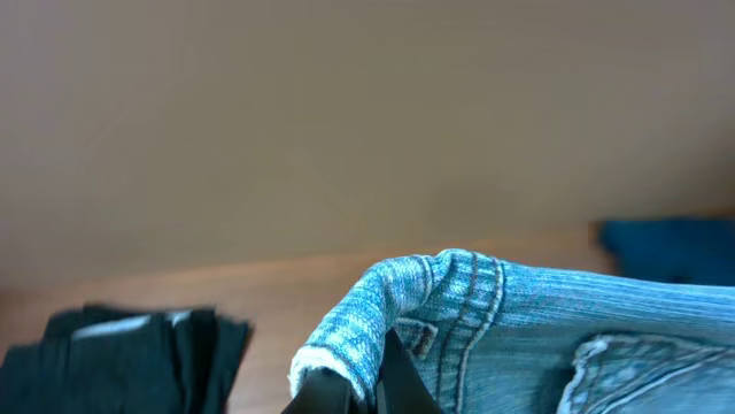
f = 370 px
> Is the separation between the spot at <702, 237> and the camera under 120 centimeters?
Yes
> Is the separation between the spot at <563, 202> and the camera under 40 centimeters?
No
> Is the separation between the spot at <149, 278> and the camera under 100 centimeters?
Yes
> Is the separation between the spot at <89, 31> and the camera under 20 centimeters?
No
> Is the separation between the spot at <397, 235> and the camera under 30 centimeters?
No
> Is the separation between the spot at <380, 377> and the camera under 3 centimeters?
No
